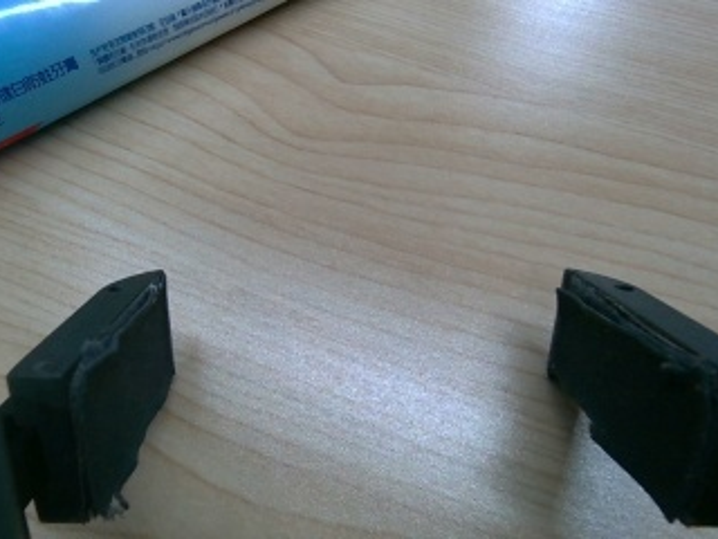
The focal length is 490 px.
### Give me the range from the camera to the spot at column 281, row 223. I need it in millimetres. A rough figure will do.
That's 121 millimeters.

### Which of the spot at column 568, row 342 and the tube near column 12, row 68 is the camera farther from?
The more distant is the tube near column 12, row 68.

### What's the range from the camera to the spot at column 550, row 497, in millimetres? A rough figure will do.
The depth is 96 millimeters.

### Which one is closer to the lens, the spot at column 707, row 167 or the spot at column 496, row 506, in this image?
That would be the spot at column 496, row 506.

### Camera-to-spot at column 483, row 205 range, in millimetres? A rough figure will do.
Somewhere near 127 millimeters.

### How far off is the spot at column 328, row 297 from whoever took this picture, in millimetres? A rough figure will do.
It's 112 millimeters away.

